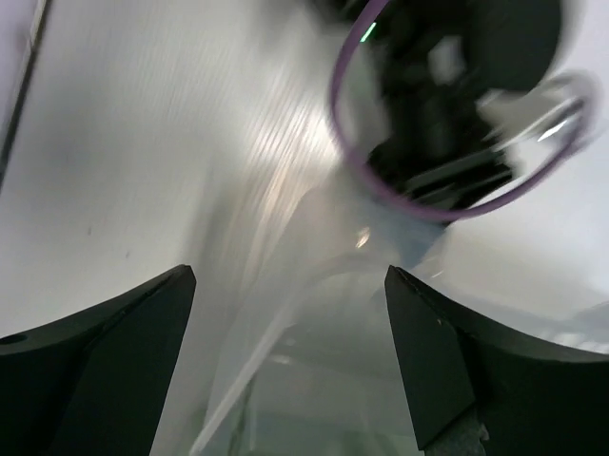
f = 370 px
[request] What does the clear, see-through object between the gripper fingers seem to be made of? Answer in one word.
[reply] Plastic
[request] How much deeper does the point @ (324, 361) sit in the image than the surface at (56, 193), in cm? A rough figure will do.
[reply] ~10 cm
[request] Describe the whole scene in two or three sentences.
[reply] Two black gripper fingers reach in from the bottom corners over a pale, slightly shiny surface. Between them is a blurry, see-through object with a pale edge, and at the upper right a purple cable loops in front of a dark mechanical-looking object. Much of the picture is out of focus.
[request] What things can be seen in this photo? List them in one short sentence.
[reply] There are two black gripper fingers, a translucent object, a curved purple cable, a dark mechanical-looking object and a pale surface.
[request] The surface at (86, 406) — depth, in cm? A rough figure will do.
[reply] ~8 cm
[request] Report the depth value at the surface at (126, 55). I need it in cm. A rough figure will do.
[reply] ~27 cm
